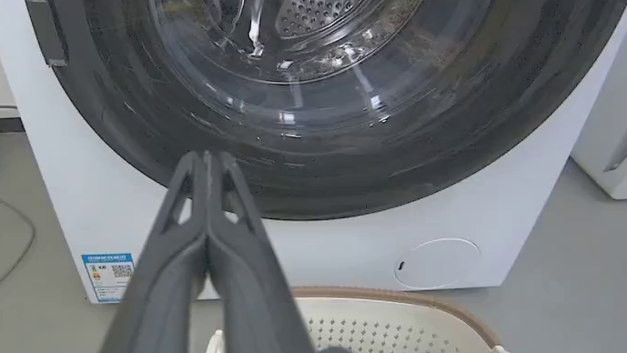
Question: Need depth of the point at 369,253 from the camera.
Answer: 63.4 centimeters

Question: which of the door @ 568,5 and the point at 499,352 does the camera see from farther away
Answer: the point at 499,352

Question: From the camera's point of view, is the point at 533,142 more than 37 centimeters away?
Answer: yes

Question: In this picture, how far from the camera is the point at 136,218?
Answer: 52.7 centimeters

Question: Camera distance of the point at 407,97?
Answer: 47.7 centimeters

